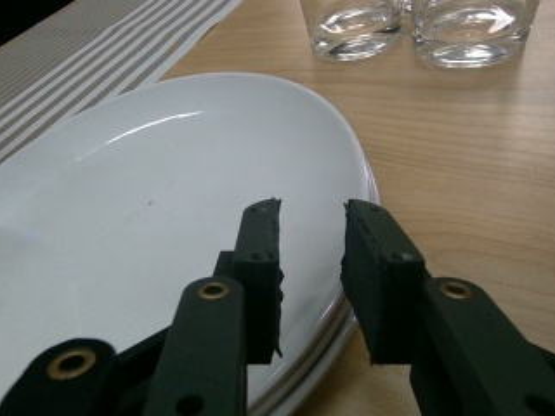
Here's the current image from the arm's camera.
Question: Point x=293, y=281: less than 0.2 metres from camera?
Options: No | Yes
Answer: Yes

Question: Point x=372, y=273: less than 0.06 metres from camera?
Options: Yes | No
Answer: No

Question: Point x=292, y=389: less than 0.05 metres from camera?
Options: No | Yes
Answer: No

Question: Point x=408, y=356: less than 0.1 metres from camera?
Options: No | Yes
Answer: Yes

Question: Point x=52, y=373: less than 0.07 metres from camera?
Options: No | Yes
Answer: Yes

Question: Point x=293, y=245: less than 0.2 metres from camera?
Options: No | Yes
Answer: Yes

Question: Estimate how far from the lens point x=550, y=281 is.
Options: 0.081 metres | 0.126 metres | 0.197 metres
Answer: 0.126 metres

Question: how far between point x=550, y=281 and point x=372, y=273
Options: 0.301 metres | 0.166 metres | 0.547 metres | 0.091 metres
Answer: 0.091 metres

